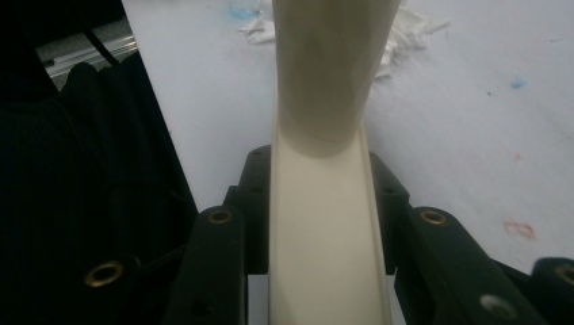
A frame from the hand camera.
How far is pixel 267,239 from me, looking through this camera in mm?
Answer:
I'd say 78 mm.
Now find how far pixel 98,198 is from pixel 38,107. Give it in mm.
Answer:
The distance is about 116 mm.
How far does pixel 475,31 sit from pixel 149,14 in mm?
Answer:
My estimate is 267 mm.
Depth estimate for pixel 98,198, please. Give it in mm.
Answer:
I'd estimate 218 mm.
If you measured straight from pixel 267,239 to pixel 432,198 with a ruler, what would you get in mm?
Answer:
It comes to 126 mm.
